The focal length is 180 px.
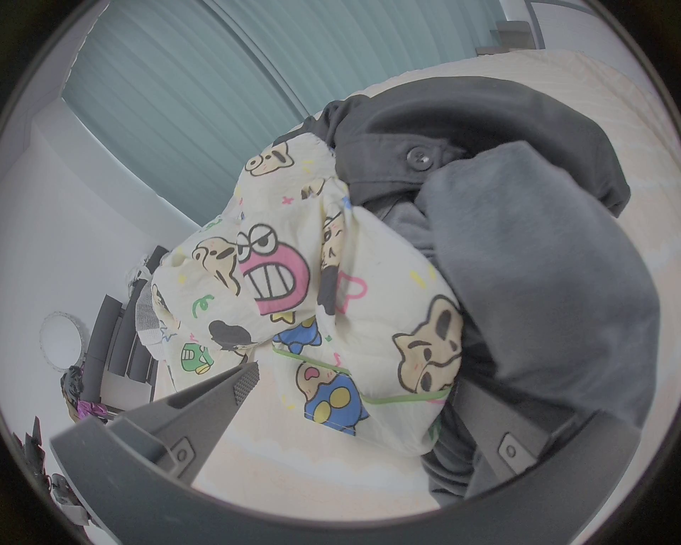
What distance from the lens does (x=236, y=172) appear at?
4.432ft

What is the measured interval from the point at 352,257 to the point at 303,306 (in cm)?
3.5

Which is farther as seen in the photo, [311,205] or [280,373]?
[280,373]

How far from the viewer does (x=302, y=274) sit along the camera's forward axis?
8.4 centimetres

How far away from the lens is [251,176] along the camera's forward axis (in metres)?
0.115

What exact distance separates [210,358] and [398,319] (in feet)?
0.665

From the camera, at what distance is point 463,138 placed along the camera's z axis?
0.072 metres

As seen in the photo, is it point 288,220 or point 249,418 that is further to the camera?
point 249,418

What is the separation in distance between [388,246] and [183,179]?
207.9 centimetres

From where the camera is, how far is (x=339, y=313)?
3.33 inches

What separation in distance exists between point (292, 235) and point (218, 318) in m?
0.083

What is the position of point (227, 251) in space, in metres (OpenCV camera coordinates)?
(-0.072, -0.013, 0.105)

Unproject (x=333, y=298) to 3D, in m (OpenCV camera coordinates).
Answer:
(-0.003, 0.012, 0.083)

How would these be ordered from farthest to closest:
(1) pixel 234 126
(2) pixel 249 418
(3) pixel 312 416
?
(1) pixel 234 126
(2) pixel 249 418
(3) pixel 312 416

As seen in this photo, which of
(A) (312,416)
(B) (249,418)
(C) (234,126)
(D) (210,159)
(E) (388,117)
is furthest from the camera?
(D) (210,159)

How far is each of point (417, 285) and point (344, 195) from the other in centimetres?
6.3

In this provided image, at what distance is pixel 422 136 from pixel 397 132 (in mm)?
13

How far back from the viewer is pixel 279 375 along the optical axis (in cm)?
11.7

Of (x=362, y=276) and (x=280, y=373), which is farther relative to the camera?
(x=280, y=373)

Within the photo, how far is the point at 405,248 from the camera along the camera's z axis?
0.077m

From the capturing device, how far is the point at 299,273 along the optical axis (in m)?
0.084

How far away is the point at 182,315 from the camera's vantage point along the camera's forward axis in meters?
0.110

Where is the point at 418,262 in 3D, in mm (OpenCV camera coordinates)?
(32, -4, 72)
